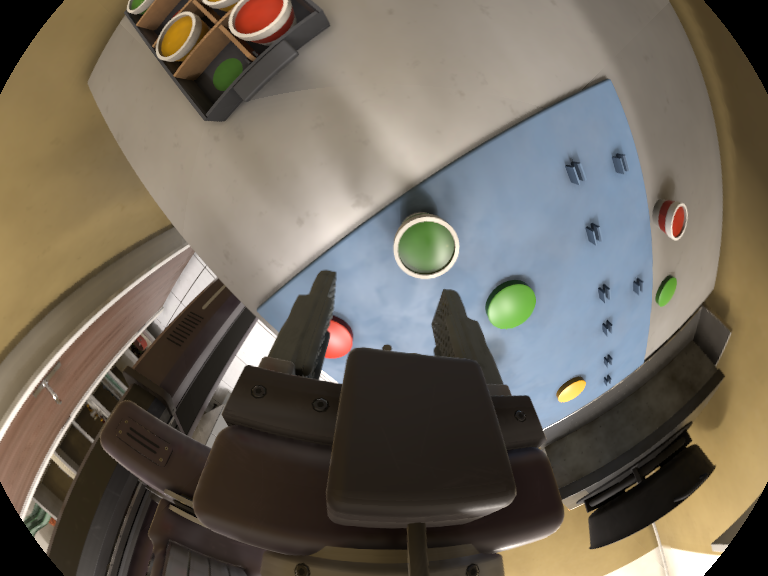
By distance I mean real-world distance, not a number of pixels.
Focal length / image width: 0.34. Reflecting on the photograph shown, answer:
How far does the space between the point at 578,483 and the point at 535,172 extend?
1.856 feet

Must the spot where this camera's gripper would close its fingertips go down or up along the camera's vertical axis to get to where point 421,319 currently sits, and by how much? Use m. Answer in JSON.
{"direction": "down", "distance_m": 0.023}

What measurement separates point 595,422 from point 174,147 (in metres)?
0.81

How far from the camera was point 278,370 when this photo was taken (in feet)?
0.26

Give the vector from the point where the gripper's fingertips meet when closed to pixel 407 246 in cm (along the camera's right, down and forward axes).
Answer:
(1.4, -3.5, 1.4)

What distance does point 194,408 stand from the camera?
1.337 feet

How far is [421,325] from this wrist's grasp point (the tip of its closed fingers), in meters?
0.10

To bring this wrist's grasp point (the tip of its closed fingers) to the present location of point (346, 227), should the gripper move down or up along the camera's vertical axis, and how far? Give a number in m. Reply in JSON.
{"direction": "up", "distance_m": 0.056}

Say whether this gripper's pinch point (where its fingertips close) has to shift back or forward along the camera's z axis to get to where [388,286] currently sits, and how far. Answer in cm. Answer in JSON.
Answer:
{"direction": "forward", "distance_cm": 6.6}

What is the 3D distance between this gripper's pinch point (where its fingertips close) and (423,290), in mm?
75

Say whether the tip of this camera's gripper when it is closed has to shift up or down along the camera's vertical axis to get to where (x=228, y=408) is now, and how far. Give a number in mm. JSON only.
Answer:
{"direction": "down", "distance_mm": 25}

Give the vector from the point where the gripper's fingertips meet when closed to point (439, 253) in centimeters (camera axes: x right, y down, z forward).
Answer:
(3.6, -3.1, 1.5)

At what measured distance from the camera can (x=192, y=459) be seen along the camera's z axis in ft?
0.59

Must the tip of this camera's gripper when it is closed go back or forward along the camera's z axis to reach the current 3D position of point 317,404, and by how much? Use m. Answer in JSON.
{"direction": "back", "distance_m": 0.095}

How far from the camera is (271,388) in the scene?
0.209 ft

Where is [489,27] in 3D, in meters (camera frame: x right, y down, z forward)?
(0.082, -0.203, 0.116)

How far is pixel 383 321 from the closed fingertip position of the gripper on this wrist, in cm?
8.8

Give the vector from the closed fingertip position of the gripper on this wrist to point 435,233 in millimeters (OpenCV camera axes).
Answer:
(32, -43, 8)

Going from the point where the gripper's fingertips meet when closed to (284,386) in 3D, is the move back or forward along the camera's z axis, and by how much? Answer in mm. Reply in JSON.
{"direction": "back", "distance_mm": 93}

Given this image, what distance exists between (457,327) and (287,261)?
164mm
